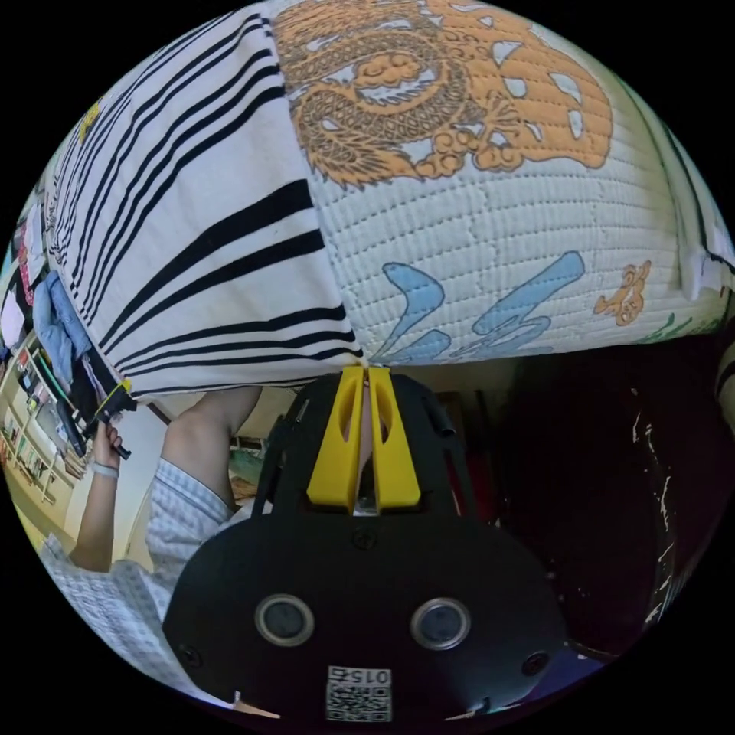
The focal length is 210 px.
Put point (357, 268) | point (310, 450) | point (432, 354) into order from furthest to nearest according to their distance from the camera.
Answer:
1. point (432, 354)
2. point (357, 268)
3. point (310, 450)

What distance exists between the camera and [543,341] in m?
0.130

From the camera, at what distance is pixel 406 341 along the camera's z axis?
139 millimetres

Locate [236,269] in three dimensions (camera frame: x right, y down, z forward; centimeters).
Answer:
(-8.1, -6.3, 10.7)

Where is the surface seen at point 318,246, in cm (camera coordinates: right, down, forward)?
(-2.7, -6.6, 9.8)

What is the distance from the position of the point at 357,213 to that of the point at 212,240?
0.087 metres

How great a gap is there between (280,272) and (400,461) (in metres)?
0.114

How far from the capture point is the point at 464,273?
9.9cm

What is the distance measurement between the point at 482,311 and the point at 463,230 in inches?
1.89

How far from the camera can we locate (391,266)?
0.336 feet

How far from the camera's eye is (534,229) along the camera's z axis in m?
0.074

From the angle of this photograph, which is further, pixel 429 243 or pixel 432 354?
pixel 432 354

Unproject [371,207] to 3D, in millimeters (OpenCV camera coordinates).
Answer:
(0, -79, 84)

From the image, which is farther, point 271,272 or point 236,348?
point 236,348

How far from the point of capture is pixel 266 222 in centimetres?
8.8

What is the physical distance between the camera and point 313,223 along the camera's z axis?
9.0 centimetres

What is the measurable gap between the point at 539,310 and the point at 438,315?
0.066 m

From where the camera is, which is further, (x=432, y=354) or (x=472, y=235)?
(x=432, y=354)

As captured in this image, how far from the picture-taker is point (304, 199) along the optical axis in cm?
8.1

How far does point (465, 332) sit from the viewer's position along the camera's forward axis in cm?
12.7

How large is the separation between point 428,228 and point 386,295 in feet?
0.138

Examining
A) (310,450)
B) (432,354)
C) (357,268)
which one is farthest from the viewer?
(432,354)
